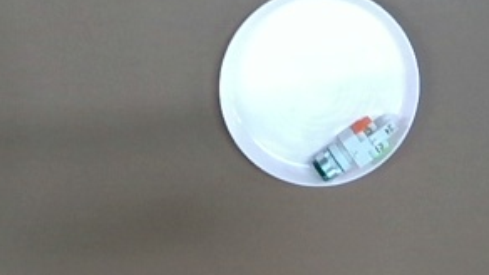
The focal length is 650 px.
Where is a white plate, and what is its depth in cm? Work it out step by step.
Location: (320, 59)
Edges: (220, 86), (419, 86)
Size in the image = 419 - 220 = 199 px
Real size ≈ 18.6 cm
Distance from the camera = focal length · real size / size in the image = 650 · 18.6 / 199 = 60.8 cm
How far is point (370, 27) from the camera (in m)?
0.599
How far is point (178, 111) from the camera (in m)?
0.624
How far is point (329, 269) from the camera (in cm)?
64.7
